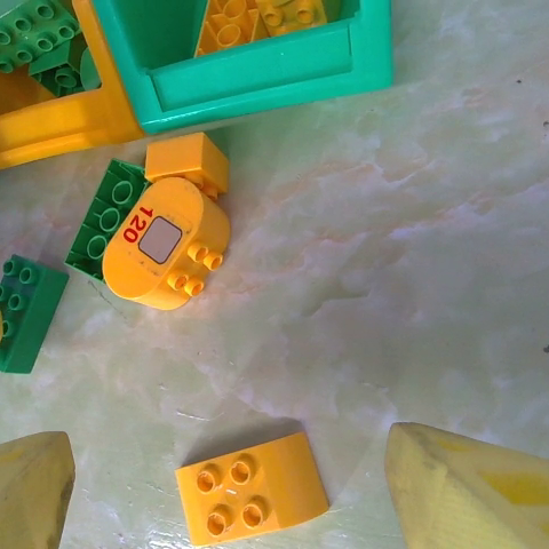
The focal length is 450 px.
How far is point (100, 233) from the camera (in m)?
0.246
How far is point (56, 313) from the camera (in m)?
0.266
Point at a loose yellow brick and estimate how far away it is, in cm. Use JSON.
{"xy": [249, 490], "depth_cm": 17.6}
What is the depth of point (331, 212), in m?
0.208
